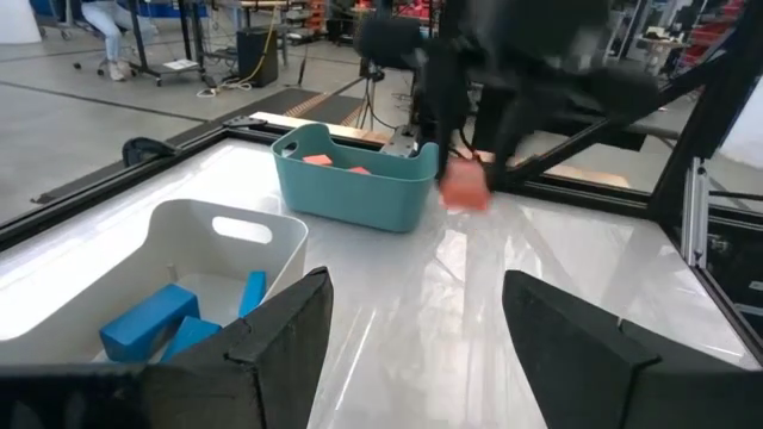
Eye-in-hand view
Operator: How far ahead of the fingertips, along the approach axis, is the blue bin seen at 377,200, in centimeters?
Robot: about 34.4 cm
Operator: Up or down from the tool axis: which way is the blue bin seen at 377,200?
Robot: down
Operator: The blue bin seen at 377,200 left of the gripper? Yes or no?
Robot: yes
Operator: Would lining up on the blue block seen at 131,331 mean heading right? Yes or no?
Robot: no
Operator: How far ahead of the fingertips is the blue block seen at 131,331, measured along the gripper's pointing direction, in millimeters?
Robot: about 136 mm
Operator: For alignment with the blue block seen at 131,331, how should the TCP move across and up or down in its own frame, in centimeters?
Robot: 19.5 cm to the left / 11.7 cm down
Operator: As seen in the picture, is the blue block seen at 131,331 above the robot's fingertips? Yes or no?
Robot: no
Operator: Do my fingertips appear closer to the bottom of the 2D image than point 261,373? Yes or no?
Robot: no
